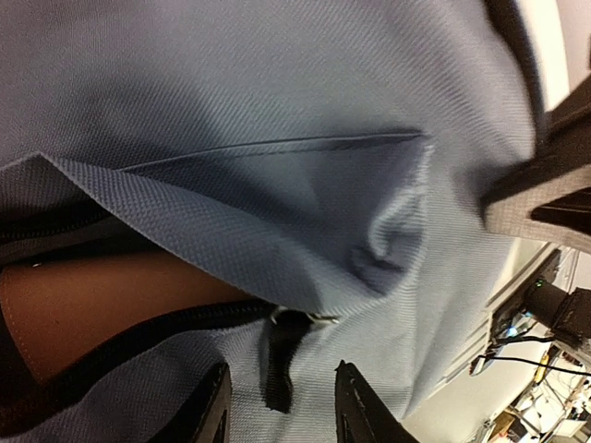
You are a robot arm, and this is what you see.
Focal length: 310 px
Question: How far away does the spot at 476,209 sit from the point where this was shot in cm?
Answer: approximately 8.6 cm

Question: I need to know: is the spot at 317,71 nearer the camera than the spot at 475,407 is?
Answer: yes

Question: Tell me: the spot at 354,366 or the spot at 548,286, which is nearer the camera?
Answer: the spot at 354,366

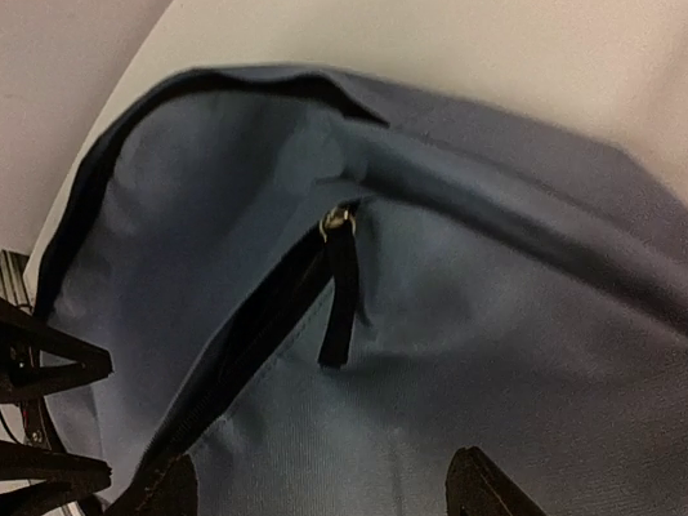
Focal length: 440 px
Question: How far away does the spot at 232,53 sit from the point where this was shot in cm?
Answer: approximately 36.4 cm

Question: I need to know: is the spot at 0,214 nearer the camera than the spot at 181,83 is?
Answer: no

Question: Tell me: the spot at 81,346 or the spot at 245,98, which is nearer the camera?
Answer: the spot at 81,346

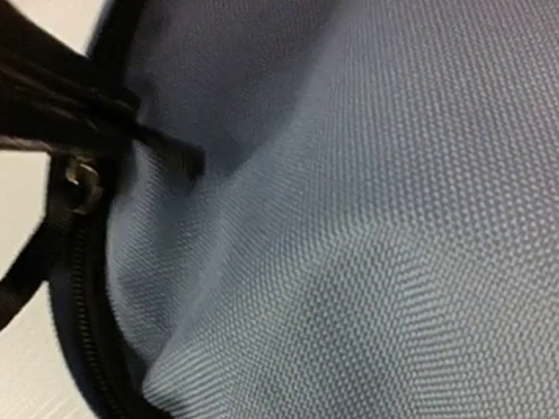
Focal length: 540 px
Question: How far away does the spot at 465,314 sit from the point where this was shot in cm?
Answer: approximately 7.8 cm

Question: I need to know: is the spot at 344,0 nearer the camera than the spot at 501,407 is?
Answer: no

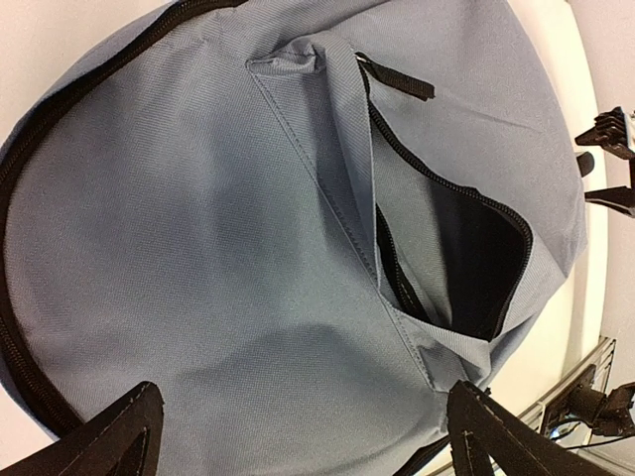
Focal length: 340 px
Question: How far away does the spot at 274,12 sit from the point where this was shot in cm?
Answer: approximately 14.1 cm

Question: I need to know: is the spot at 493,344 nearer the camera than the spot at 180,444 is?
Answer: no

